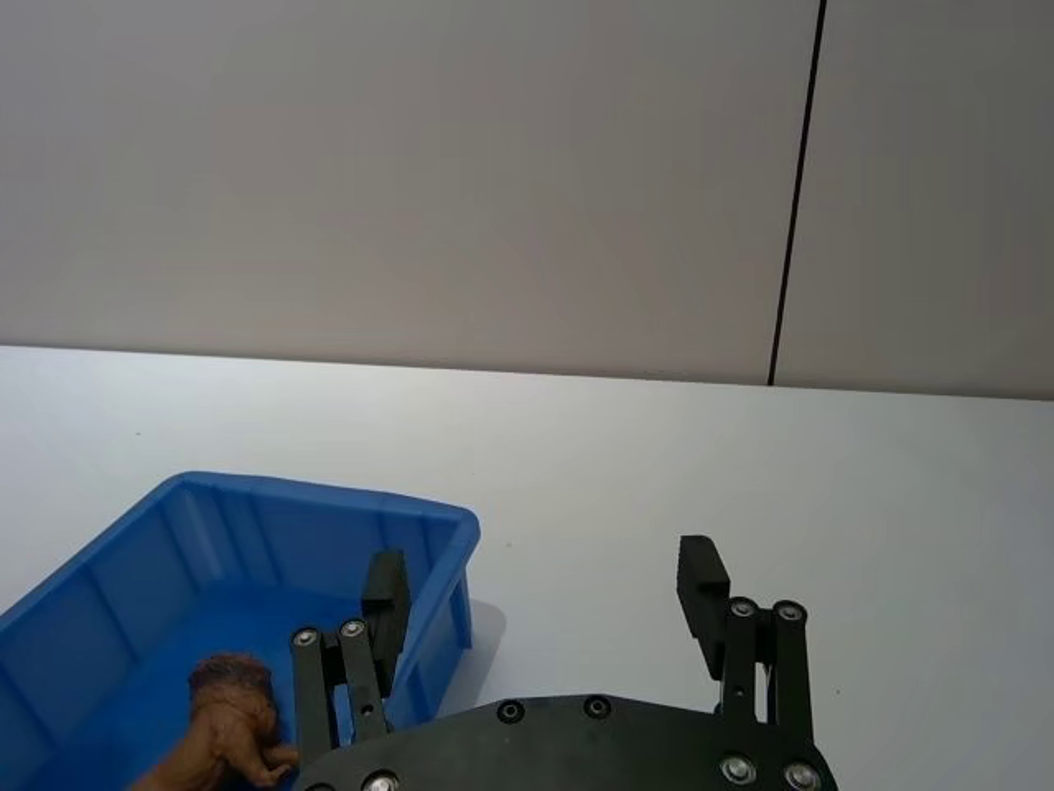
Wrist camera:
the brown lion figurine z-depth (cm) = 27.2
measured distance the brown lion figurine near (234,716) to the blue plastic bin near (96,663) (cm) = 8.3
